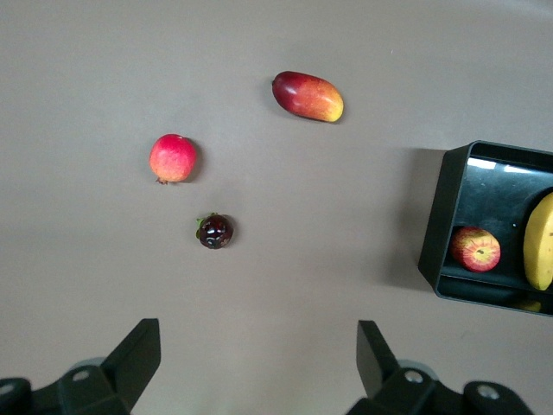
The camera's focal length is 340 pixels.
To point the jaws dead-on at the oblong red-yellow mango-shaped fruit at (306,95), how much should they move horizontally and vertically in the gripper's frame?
2.0 in right and 8.3 in up
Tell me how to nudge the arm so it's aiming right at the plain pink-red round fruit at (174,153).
6.3 in left and 4.8 in up
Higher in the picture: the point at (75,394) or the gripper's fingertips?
The gripper's fingertips
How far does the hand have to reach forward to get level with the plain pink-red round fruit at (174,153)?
About 15.1 in
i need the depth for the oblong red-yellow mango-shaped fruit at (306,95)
About 20.6 in
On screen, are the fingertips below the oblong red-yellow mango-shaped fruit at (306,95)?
Yes
